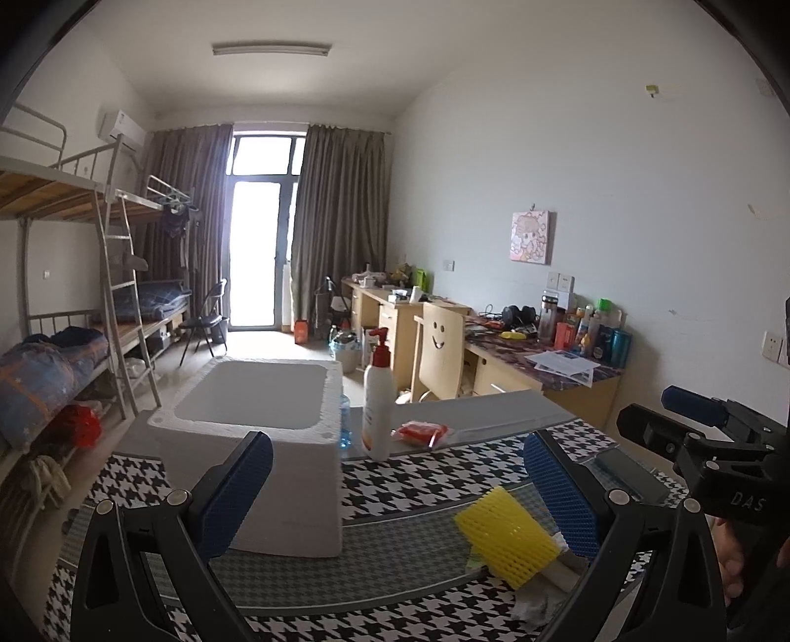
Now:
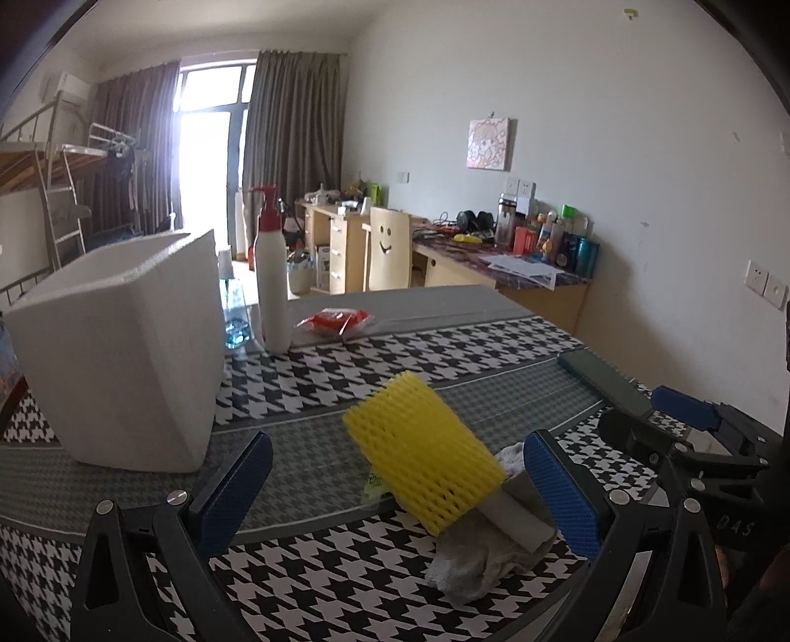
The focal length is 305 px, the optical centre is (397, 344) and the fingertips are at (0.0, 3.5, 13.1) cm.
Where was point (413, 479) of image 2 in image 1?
[504, 556]
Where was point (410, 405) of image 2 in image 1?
[500, 510]
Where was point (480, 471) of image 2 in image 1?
[545, 549]
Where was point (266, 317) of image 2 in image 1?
[374, 434]
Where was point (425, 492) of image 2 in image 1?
[511, 563]
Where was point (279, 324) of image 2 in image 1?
[384, 440]
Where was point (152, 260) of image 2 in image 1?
[330, 415]
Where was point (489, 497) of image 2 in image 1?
[549, 564]
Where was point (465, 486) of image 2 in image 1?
[536, 558]
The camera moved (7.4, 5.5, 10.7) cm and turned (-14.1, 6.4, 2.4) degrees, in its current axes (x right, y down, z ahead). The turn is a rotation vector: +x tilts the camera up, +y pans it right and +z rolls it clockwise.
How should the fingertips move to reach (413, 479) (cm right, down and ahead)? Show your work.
Match in image 1: (504, 556)
Lens distortion: too large to triangulate
Estimated depth ≈ 18.2 cm
Right of the camera ≈ 1.0 cm
Down from the camera ≈ 8.7 cm
From the fingertips = (right, down, depth) − fingertips = (1.0, 8.7, 18.2) − (0.0, 3.5, 13.1) = (1.0, 5.2, 5.1) cm
Between the fingers? no
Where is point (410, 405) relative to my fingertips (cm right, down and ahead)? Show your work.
Match in image 1: (500, 510)
Lens distortion: too large to triangulate
Estimated depth ≈ 21.5 cm
Right of the camera = (x − centre x) × depth / focal length = (410 − 397) × 21.5 / 305 = 0.9 cm
Down from the camera = (y − centre y) × depth / focal length = (405 − 344) × 21.5 / 305 = 4.3 cm
From the fingertips = (right, down, depth) − fingertips = (0.9, 4.3, 21.5) − (0.0, 3.5, 13.1) = (0.9, 0.8, 8.4) cm
Between the fingers? no
